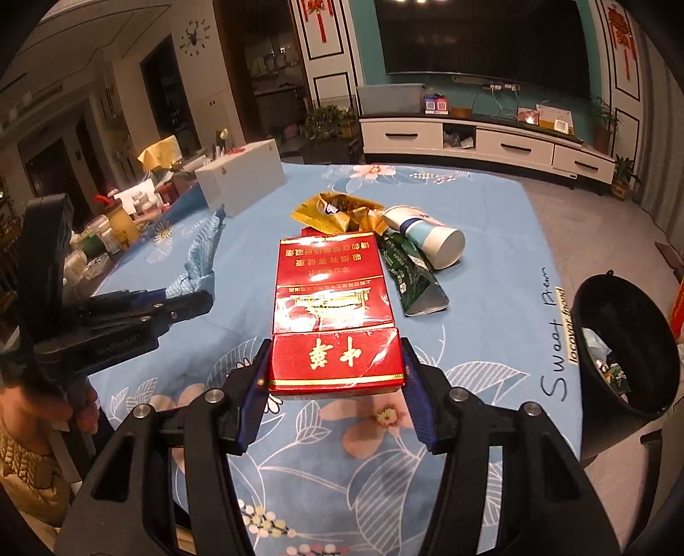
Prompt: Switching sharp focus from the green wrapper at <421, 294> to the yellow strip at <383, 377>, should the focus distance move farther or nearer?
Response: nearer

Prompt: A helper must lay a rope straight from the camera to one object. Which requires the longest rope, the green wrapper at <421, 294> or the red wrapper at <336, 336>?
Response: the green wrapper

